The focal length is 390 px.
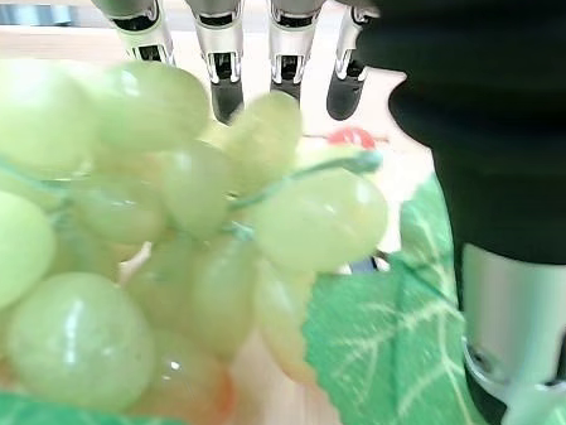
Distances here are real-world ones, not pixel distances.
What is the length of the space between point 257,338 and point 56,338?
0.224 ft

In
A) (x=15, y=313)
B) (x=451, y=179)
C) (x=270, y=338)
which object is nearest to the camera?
(x=451, y=179)

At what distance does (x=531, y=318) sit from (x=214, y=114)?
0.389 ft

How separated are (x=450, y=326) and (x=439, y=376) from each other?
16 mm

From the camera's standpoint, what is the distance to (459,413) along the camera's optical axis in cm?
9.4

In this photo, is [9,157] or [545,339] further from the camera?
[9,157]

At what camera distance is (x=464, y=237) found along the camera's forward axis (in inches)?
2.64

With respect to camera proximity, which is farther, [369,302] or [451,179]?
[369,302]

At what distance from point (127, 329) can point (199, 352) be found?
0.099 ft

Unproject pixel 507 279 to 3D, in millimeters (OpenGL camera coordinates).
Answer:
(37, -11, -65)

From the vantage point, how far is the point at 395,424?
0.317 ft

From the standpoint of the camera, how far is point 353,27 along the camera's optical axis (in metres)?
0.126

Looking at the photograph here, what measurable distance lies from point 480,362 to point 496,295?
18mm

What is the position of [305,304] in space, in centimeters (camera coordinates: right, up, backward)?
(0.7, -2.8, -11.7)

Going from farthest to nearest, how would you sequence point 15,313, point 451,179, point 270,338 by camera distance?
point 270,338 > point 15,313 > point 451,179

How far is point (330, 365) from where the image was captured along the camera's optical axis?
0.108m

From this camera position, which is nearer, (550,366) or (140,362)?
(550,366)

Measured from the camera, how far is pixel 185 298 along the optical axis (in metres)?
0.128

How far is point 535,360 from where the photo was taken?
2.78 inches

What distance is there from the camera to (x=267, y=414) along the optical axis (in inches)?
4.76

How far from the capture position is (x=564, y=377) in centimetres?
7.3

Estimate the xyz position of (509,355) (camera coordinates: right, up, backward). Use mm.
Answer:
(42, -26, -72)

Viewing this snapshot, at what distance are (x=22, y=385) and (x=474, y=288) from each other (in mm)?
101
